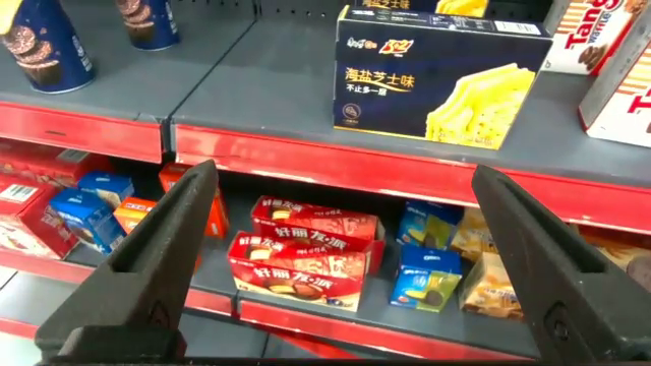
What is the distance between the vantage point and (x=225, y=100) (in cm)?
32.4

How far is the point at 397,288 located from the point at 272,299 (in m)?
0.202

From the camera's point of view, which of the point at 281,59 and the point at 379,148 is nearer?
the point at 379,148

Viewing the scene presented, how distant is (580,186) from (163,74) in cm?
40.4

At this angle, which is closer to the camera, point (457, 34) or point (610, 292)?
point (610, 292)

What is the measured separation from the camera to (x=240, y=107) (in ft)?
1.033

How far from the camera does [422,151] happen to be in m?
0.269

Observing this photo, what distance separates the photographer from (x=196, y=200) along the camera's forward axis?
101 mm

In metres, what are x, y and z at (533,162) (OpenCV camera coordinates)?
(0.166, -0.017, 0.265)

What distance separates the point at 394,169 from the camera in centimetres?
27.1

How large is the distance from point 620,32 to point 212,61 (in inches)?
16.74

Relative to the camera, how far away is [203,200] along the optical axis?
0.352ft

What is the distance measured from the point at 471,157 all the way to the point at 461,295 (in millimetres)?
349

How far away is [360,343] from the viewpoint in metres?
0.549

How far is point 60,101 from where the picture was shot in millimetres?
323

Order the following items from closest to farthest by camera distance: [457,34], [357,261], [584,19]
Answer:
[457,34] < [584,19] < [357,261]

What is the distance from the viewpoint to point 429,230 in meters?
0.569

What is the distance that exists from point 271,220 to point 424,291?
25.4cm

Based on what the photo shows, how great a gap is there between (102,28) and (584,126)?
57.4 cm

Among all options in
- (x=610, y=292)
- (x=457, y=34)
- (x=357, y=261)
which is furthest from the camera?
(x=357, y=261)

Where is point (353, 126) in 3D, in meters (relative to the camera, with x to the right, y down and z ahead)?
(0.024, -0.048, 0.283)

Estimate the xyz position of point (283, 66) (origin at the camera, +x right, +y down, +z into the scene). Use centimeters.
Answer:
(-4.6, -12.9, 37.1)

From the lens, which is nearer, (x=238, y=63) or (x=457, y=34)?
(x=457, y=34)
